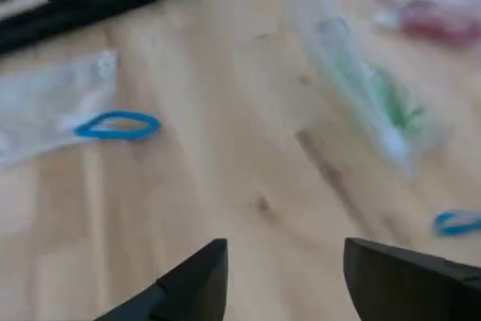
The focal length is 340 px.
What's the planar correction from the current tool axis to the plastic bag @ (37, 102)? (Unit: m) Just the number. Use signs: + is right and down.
-0.250, -0.018

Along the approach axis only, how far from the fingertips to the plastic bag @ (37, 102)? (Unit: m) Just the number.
0.292

